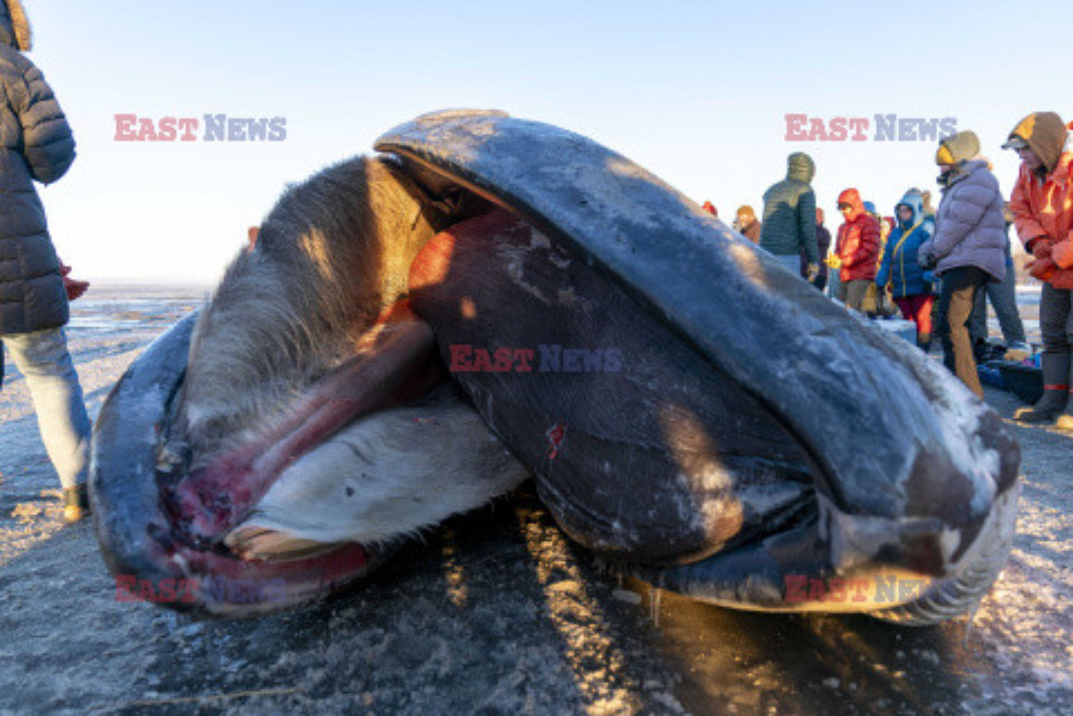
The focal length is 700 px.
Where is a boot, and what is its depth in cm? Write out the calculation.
Pixel: (1049, 392)
Edges: (1036, 421), (1065, 354)
Size in the image = sqrt((1065 - 1036)^2 + (421 - 354)^2) = 73 px
Actual size: about 41.3 cm
Depth = focal length * actual size / size in the image = 700 * 41.3 / 73 = 396.0 cm
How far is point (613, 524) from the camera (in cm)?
170.7
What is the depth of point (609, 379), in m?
1.720
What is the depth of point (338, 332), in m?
1.913
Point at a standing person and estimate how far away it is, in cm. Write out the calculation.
Pixel: (964, 247)
Edges: (962, 381), (966, 130)
Size in the image = sqrt((966 - 962)^2 + (381 - 130)^2) = 251 px
Actual size: about 151.9 cm
Depth = focal length * actual size / size in the image = 700 * 151.9 / 251 = 423.6 cm
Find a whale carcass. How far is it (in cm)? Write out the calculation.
Pixel: (553, 388)
Edges: (137, 361), (1015, 448)
Size in the image = sqrt((1015 - 137)^2 + (448 - 361)^2) = 882 px
Actual size: about 213.2 cm
Depth = focal length * actual size / size in the image = 700 * 213.2 / 882 = 169.2 cm
